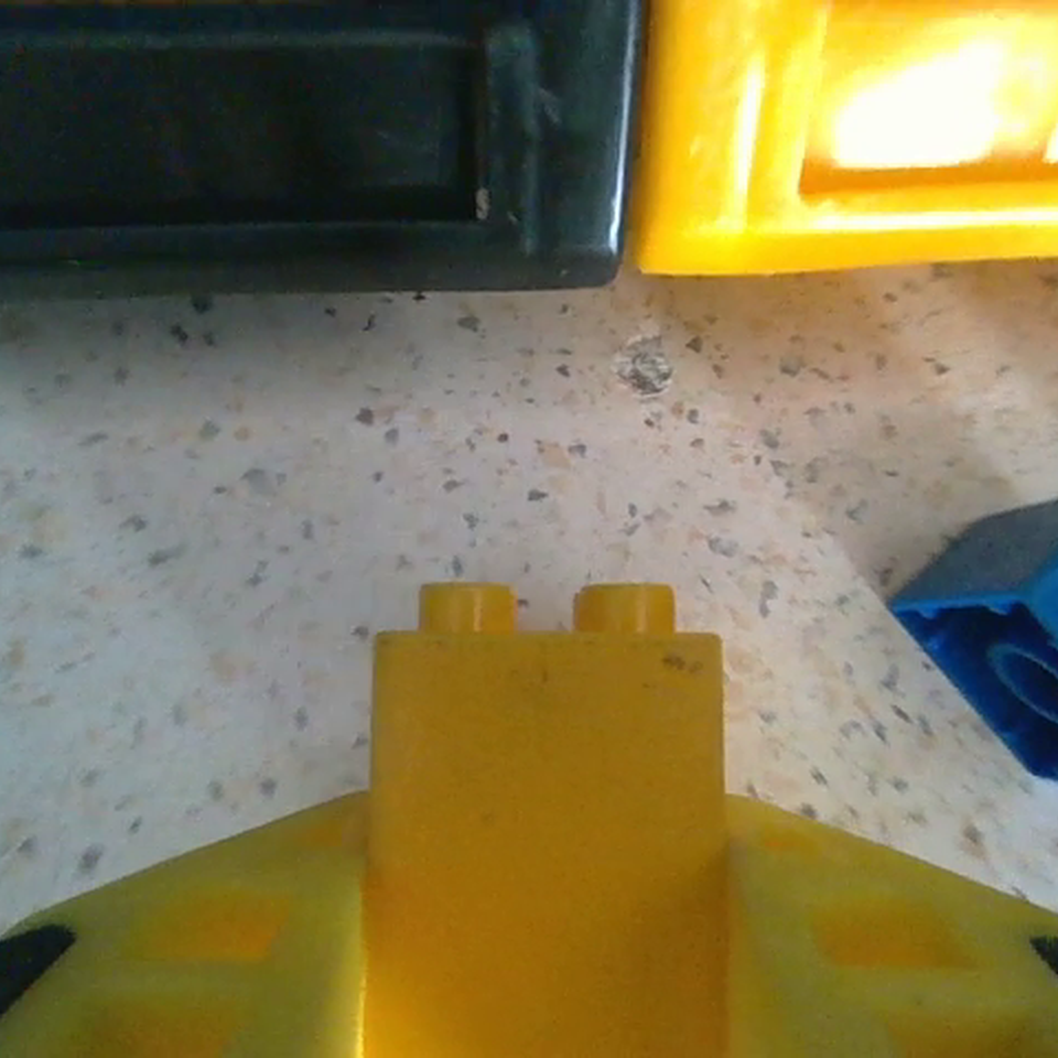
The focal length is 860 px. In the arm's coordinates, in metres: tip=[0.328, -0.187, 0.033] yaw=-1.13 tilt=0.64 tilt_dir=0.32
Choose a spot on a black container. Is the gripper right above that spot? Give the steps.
Black container: at (225, 135)
Where the gripper would land: (547, 842)
Gap right in the image: about -0.034 m
Gap up in the image: about 0.071 m
Image right, in the arm's axes = (cos(yaw), sin(yaw)) = (cos(-1.13), sin(-1.13)) = (0.427, -0.904)
Image up, in the arm's axes = (-sin(yaw), cos(yaw)) = (0.904, 0.427)
Move = gap right * image right + gap up * image up = -0.034 * (0.427, -0.904) + 0.071 * (0.904, 0.427) = (0.050, 0.061) m
Target = tip + move = (0.328, -0.187) + (0.050, 0.061) = (0.378, -0.126) m
Distance to move = sqrt(0.050^2 + 0.061^2) = 0.079 m
Lined up (within 0.02 m)? 0.079 >= 0.02, so no
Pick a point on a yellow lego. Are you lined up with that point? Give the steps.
Yellow lego: at (549, 805)
Where the gripper would land: (547, 842)
Gap right in the image: about -0.001 m
Gap up in the image: about 0.007 m
Image right, in the arm's axes = (cos(yaw), sin(yaw)) = (cos(-1.13), sin(-1.13)) = (0.427, -0.904)
Image up, in the arm's axes = (-sin(yaw), cos(yaw)) = (0.904, 0.427)
Move = gap right * image right + gap up * image up = -0.001 * (0.427, -0.904) + 0.007 * (0.904, 0.427) = (0.006, 0.004) m
Target = tip + move = (0.328, -0.187) + (0.006, 0.004) = (0.334, -0.183) m
Distance to move = sqrt(0.006^2 + 0.004^2) = 0.007 m
Lined up (within 0.02 m)? 0.007 < 0.02, so yes
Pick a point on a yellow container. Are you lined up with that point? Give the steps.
Yellow container: at (931, 135)
Where the gripper would land: (547, 842)
Gap right in the image: about 0.038 m
Gap up in the image: about 0.073 m
Image right, in the arm's axes = (cos(yaw), sin(yaw)) = (cos(-1.13), sin(-1.13)) = (0.427, -0.904)
Image up, in the arm's axes = (-sin(yaw), cos(yaw)) = (0.904, 0.427)
Move = gap right * image right + gap up * image up = 0.038 * (0.427, -0.904) + 0.073 * (0.904, 0.427) = (0.082, -0.003) m
Target = tip + move = (0.328, -0.187) + (0.082, -0.003) = (0.410, -0.190) m
Distance to move = sqrt(0.082^2 + (-0.003)^2) = 0.082 m
Lined up (within 0.02 m)? 0.082 >= 0.02, so no
